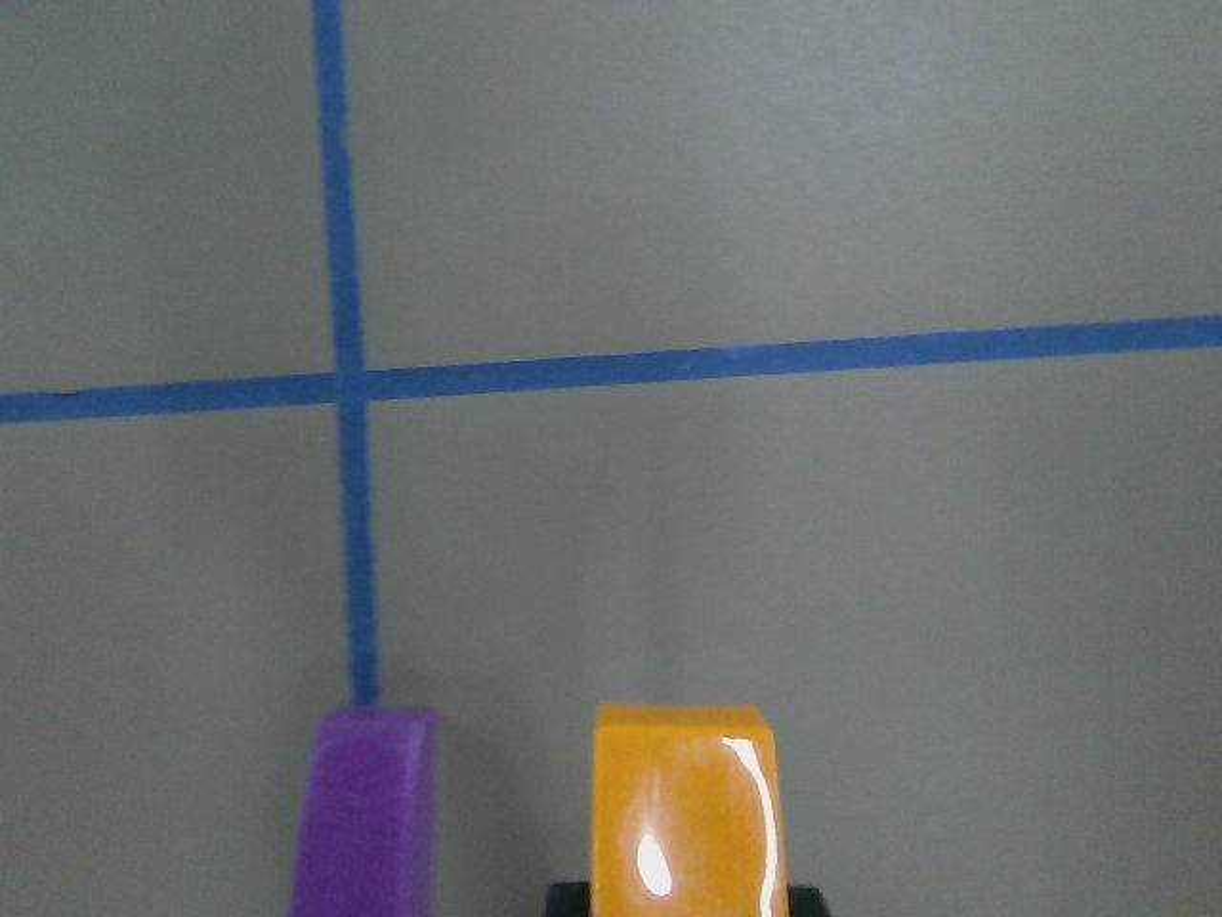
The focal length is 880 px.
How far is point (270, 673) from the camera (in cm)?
27.8
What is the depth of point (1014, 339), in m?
0.275
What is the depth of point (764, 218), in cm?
28.2
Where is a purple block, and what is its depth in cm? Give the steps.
Location: (367, 822)
Opposite edges: (303, 811), (431, 815)
Span in the image = √((431 - 303)² + (815 - 811)²) = 128 px
True span ≈ 3.6 cm
Depth = focal length · true span / span in the image = 880 · 3.6 / 128 = 24.8 cm
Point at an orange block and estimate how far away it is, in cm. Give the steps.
Location: (690, 839)
Opposite edges: (594, 810), (779, 810)
Span in the image = 779 - 594 = 185 px
True span ≈ 3.1 cm
Depth = focal length · true span / span in the image = 880 · 3.1 / 185 = 14.7 cm
